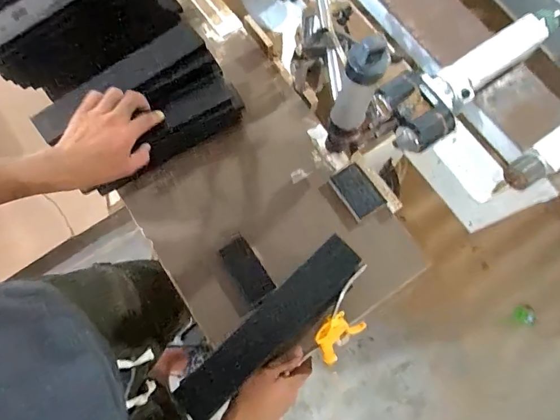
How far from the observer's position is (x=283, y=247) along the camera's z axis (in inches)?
26.72

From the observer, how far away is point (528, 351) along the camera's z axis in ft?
5.03

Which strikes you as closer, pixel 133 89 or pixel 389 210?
pixel 133 89

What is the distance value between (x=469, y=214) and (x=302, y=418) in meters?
0.95

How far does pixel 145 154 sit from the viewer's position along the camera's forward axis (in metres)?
0.59

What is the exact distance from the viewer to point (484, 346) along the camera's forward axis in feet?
5.26

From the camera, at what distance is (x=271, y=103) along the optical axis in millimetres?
744

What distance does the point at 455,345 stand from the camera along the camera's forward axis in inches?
53.93

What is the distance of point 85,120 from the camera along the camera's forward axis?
0.54 metres

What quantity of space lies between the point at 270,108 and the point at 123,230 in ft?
3.31

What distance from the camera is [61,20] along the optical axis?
1.994ft

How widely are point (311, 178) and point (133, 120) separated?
1.021 ft

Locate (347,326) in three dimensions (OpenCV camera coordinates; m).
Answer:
(0.103, 0.177, 0.594)

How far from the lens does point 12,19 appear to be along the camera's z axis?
57.6 cm

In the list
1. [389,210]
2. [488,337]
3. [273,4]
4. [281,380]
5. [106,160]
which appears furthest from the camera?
[488,337]

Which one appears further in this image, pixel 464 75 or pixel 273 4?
pixel 273 4

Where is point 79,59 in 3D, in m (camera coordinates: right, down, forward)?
(-0.338, -0.254, 0.656)

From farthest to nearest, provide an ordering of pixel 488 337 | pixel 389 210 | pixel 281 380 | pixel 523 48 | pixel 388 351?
pixel 488 337
pixel 388 351
pixel 523 48
pixel 389 210
pixel 281 380

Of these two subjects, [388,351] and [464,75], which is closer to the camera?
[464,75]

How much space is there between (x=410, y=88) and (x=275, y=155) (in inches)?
10.82

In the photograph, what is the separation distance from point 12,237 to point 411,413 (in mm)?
1687

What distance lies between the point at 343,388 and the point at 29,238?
1.24m

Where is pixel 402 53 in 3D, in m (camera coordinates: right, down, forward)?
(0.273, -0.348, 0.868)
